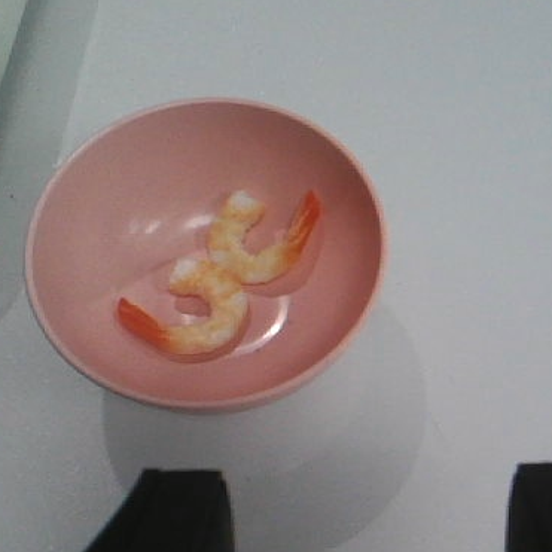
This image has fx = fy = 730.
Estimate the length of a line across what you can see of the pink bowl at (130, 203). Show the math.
Actual size ≈ 13.1 cm
Edges: (26, 255), (383, 255)
Apparent size = 383 − 26 = 357 px
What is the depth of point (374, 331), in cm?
33.2
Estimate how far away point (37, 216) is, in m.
0.276
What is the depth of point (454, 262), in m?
0.348
